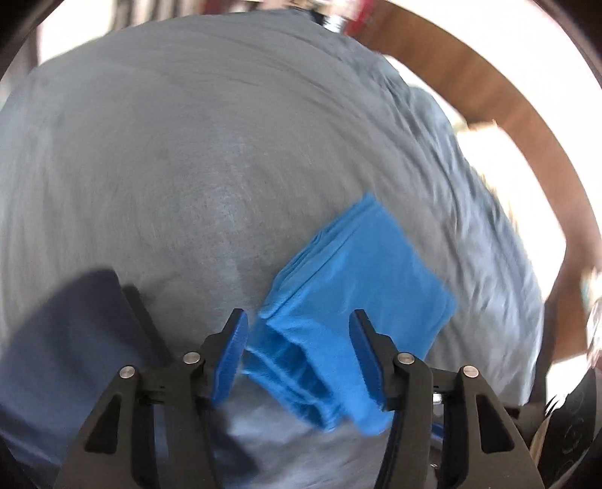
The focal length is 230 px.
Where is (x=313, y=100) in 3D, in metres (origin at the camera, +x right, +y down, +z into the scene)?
(0.028, -0.305, 0.387)

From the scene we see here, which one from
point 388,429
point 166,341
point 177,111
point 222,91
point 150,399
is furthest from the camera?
point 222,91

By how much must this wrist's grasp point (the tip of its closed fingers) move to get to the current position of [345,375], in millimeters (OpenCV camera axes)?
(36, 61, 33)

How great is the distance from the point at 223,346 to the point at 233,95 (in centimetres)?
39.4

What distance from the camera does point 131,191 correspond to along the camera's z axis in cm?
19.7

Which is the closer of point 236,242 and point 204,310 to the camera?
point 204,310

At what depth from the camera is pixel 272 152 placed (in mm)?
288

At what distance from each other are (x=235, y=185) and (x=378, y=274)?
0.186 meters

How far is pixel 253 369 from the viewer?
16.8 cm

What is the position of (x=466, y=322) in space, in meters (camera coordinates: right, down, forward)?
(0.276, 0.113, 0.299)

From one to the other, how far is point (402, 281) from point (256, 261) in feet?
0.547

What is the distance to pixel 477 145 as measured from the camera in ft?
1.705

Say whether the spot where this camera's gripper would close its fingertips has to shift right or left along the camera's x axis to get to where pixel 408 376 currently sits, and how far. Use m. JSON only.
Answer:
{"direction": "right", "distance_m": 0.036}

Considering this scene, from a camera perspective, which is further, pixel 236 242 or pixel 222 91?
pixel 222 91

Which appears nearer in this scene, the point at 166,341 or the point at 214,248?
the point at 166,341

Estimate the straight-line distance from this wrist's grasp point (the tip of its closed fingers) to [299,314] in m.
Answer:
0.042

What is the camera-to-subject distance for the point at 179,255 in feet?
0.641

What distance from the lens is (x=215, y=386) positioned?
0.063 meters

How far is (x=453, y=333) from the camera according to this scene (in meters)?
0.280

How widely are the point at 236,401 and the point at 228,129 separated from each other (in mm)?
323

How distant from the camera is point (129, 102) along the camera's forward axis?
0.238 m

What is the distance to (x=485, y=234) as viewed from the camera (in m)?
0.432

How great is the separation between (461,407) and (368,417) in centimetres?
14.6

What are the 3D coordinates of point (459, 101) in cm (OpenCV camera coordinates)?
(73.2, -70.1, 69.4)

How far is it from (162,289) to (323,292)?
0.469 feet

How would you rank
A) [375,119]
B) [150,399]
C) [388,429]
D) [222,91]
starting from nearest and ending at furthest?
1. [150,399]
2. [388,429]
3. [222,91]
4. [375,119]

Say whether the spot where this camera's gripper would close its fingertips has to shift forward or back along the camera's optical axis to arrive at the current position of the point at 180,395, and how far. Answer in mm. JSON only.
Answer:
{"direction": "back", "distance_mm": 77}
